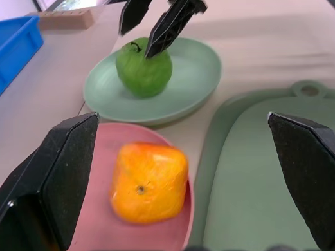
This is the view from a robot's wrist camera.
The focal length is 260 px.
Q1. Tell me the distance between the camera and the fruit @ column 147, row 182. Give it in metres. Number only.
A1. 0.188

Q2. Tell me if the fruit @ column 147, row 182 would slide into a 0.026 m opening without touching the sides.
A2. no

